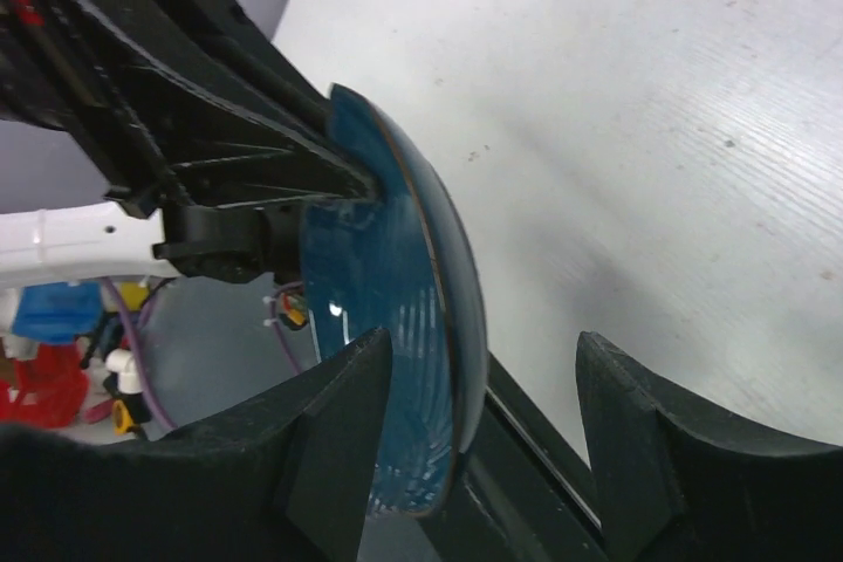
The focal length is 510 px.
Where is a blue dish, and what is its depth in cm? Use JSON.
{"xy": [388, 266], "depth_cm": 21.0}
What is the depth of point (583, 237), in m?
0.363
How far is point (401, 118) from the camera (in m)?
0.479
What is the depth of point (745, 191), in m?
0.301
